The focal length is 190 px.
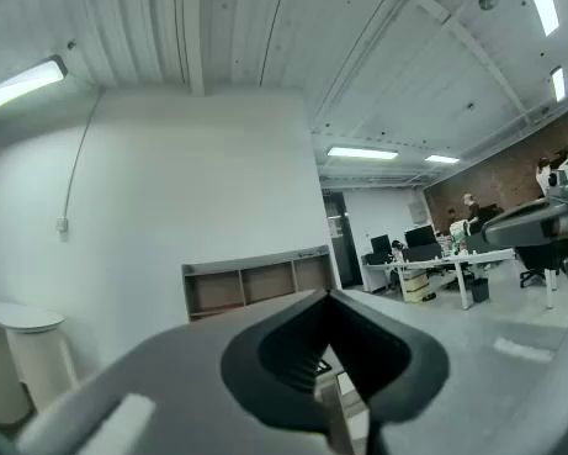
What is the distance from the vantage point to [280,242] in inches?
49.22

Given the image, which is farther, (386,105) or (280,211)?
(386,105)

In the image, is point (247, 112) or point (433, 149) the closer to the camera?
point (247, 112)

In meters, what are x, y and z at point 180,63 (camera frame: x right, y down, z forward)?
(-0.960, -1.315, 1.160)

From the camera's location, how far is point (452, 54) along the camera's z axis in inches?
34.45

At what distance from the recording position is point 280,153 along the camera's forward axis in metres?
1.376

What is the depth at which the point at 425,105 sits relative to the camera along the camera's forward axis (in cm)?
166.3

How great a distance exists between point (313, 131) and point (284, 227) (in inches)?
64.63

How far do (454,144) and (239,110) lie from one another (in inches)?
164.77

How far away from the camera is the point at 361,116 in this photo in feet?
6.465

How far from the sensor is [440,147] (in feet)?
8.910

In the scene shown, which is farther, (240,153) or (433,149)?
(433,149)

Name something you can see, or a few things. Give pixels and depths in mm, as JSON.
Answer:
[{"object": "shelf", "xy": [255, 284], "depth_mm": 1178}]

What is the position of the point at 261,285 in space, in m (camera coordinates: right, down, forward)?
(-0.143, 0.364, 1.182)

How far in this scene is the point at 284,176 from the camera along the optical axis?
1.345 m

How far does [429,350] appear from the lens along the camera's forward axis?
42 mm

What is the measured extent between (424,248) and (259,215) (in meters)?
2.474

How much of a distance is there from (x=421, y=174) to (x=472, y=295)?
3135 mm
